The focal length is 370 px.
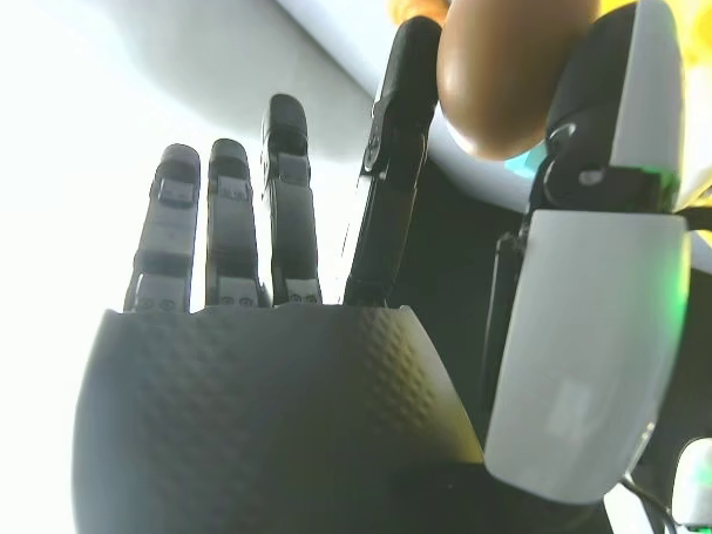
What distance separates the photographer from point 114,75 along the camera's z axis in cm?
25.4

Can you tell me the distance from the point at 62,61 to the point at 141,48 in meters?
0.05

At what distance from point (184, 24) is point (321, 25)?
101mm

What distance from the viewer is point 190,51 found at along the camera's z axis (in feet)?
0.89

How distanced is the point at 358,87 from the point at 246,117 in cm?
12.7

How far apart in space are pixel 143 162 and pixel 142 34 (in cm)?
9.1

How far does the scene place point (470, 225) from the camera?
2.144 feet

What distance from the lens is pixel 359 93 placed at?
15.52 inches

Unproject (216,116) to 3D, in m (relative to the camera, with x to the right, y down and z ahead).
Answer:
(-0.116, -0.125, 0.313)

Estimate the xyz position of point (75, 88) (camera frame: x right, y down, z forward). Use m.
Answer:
(-0.187, -0.119, 0.247)

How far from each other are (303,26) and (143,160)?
169 mm

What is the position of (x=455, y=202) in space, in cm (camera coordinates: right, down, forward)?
(17.7, -11.4, 66.0)

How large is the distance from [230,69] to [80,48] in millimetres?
100

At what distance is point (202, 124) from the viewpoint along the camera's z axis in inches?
12.18

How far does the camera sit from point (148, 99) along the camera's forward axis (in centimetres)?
27.4

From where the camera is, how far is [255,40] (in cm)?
29.7

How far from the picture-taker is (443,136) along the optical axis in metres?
0.43

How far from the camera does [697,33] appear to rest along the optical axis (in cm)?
13.0
